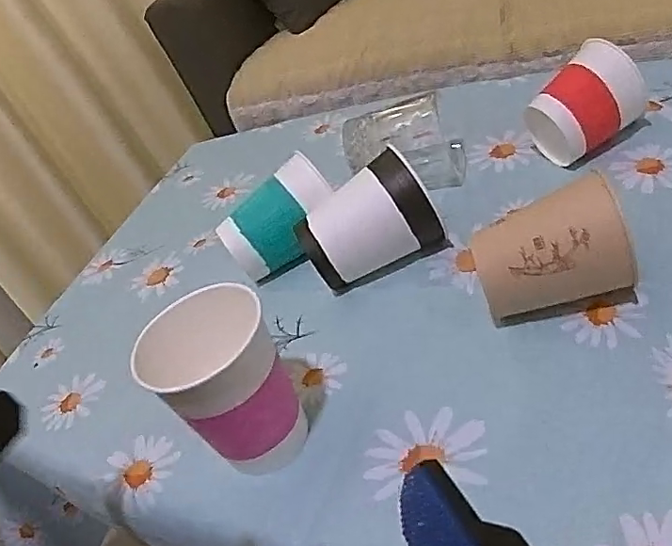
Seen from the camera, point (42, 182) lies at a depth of 101.6 centimetres.
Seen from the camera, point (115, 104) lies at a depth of 119.5 centimetres.
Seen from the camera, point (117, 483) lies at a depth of 34.2 centimetres.
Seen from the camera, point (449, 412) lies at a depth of 30.0 centimetres.
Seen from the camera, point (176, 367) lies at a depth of 27.8 centimetres.
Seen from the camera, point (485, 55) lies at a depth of 84.1 centimetres.
